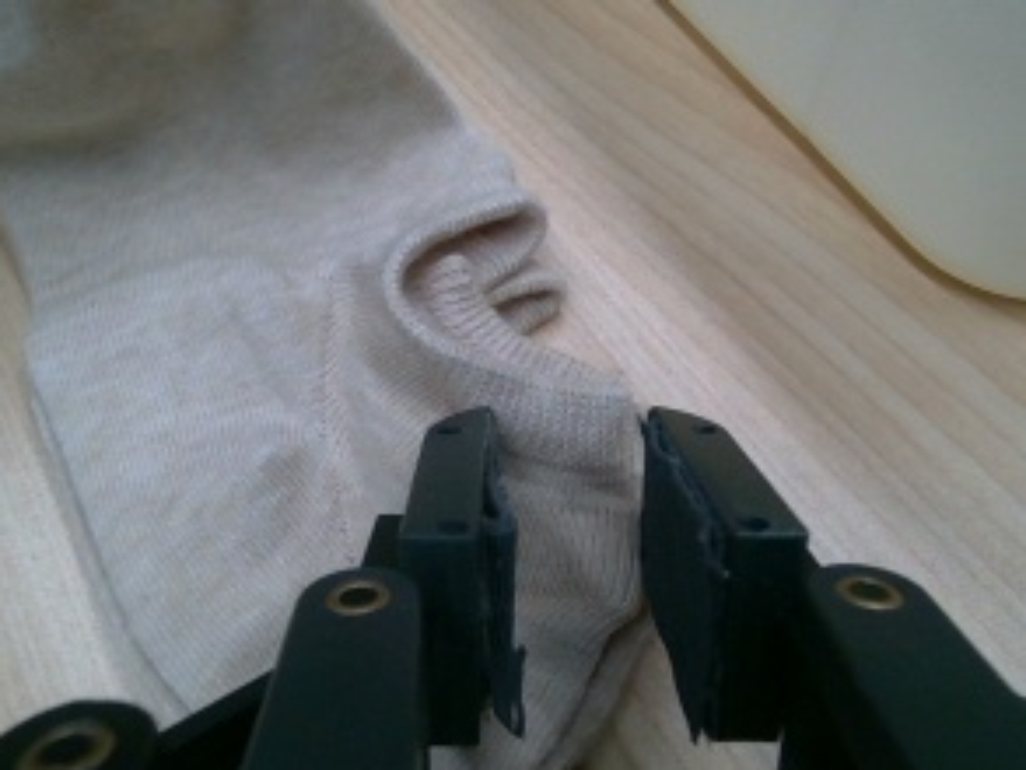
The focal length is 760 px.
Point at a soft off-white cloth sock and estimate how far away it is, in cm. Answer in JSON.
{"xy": [274, 225], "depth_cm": 12.9}
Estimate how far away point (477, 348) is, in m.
0.104
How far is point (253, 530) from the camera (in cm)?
9.9
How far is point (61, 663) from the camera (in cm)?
10.6
